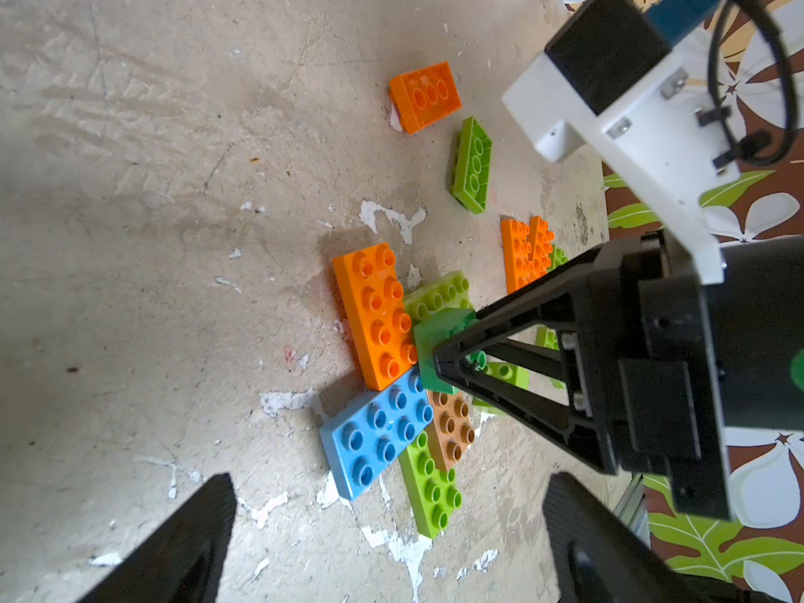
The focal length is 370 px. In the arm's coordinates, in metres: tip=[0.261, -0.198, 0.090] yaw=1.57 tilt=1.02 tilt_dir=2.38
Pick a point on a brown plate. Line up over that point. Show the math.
Brown plate: at (452, 427)
Spot straight below the gripper: (247, 449)
Offset right in the image ≈ 0.118 m
Offset up in the image ≈ -0.004 m
Image right, in the arm's axes = (cos(yaw), sin(yaw)) = (cos(1.57), sin(1.57)) = (0.001, 1.000)
Image up, in the arm's axes = (-sin(yaw), cos(yaw)) = (-1.000, 0.001)
Move = offset right × image right + offset up × image up = 0.118 × (0.001, 1.000) + (-0.004) × (-1.000, 0.001) = (0.004, 0.118) m
New position = tip + move = (0.261, -0.198) + (0.004, 0.118) = (0.265, -0.080) m
Distance to move = √(0.004² + 0.118²) = 0.118 m
Lined up before moving (within 0.02 m)? 0.118 ≥ 0.02, so no
